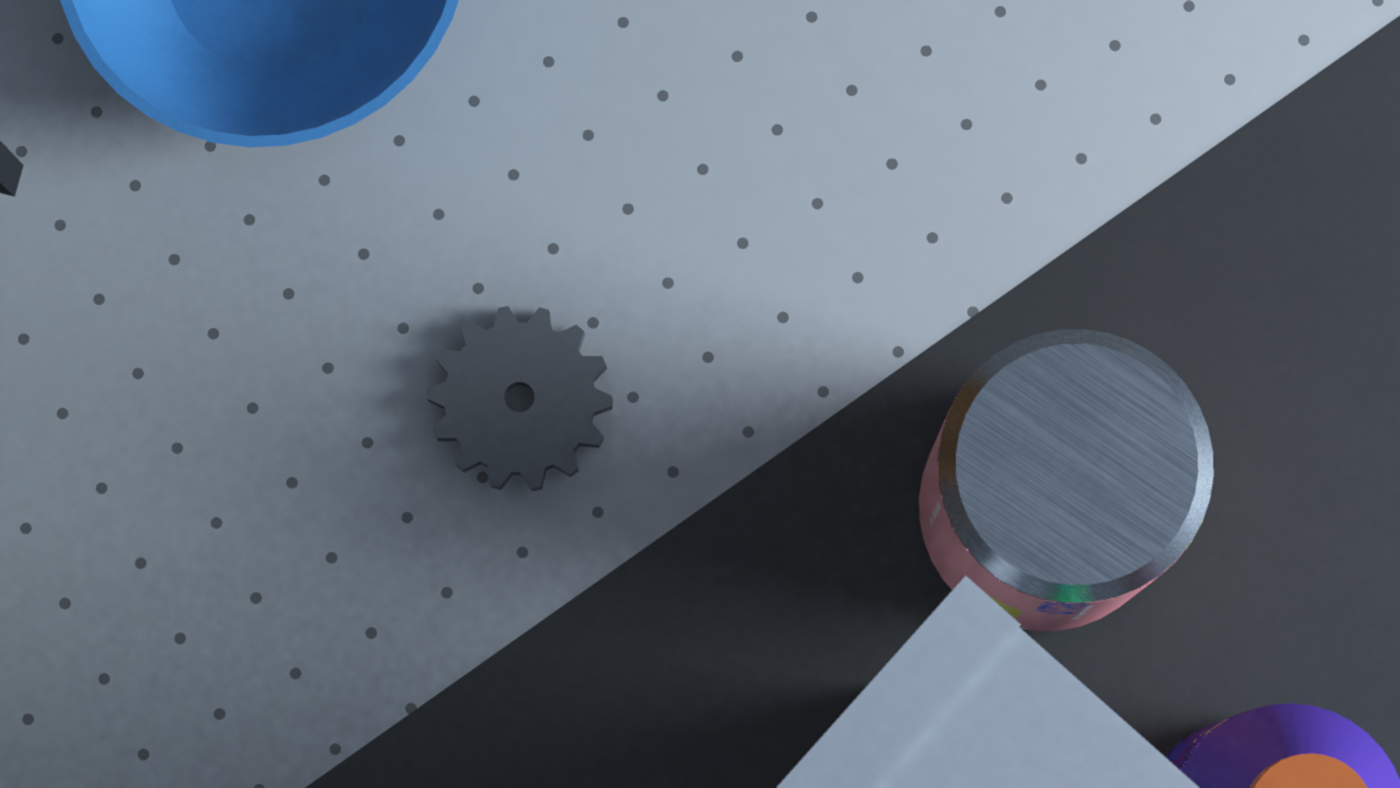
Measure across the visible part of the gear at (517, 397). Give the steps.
Actual span: about 4.9 cm
Opposite edges: (427, 395), (612, 401)
Span in the image = sqrt((612 - 427)^2 + (401 - 395)^2) = 185 px
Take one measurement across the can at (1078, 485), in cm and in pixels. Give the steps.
Actual span: about 6.5 cm
Opposite edges: (948, 413), (1187, 546)
Span in the image = sqrt((1187 - 948)^2 + (546 - 413)^2) = 274 px
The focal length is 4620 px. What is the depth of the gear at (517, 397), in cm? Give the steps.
Depth = focal length * actual span / span in the image = 4620 * 4.9 / 185 = 122.4 cm
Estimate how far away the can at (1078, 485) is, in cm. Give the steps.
Depth = focal length * actual span / span in the image = 4620 * 6.5 / 274 = 109.6 cm
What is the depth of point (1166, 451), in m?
1.103
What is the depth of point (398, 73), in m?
1.211
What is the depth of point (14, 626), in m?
1.223
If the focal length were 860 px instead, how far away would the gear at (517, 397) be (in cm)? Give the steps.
Depth = focal length * actual span / span in the image = 860 * 4.9 / 185 = 22.8 cm
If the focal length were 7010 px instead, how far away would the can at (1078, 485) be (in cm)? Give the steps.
Depth = focal length * actual span / span in the image = 7010 * 6.5 / 274 = 166.3 cm
